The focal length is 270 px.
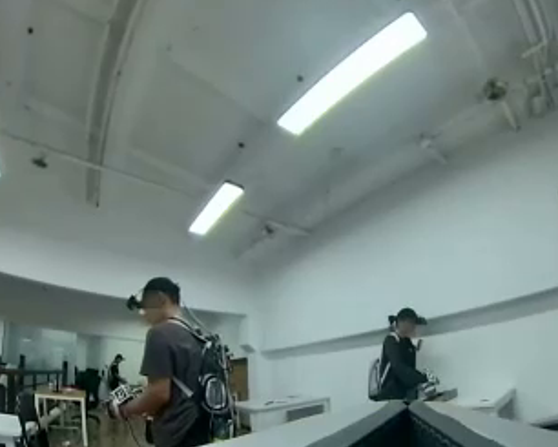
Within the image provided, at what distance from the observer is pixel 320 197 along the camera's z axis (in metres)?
3.56

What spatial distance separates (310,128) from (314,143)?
0.19 meters

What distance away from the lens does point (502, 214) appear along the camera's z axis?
5.940ft

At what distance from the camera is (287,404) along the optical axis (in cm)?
289.9

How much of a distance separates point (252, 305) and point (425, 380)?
12.031ft

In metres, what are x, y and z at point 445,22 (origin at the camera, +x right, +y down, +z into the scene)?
(1.065, -1.597, 1.636)

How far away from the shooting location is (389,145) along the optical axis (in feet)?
8.95

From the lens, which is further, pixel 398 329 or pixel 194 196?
pixel 194 196

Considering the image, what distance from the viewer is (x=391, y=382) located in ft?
6.03

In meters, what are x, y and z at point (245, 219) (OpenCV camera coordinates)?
(-0.501, -0.056, 4.401)

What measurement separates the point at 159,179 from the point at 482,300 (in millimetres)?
3975

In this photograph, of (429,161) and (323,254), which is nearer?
(429,161)

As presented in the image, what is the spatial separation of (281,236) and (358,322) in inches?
80.33

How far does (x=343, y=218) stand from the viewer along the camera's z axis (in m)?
3.59

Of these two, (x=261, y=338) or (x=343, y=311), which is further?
(x=261, y=338)

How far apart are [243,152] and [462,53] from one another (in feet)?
7.86

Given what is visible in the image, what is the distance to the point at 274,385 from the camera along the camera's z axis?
13.429ft

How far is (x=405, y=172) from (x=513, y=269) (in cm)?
165.0

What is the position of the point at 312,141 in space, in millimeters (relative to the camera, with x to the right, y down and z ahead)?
(321, -872, 2978)

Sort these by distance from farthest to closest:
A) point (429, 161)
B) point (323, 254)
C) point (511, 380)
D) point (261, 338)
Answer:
point (261, 338), point (323, 254), point (429, 161), point (511, 380)

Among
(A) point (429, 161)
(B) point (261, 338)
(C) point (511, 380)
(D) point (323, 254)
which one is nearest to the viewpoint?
(C) point (511, 380)

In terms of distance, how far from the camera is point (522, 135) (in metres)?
1.82

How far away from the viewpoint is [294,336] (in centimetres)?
382.2
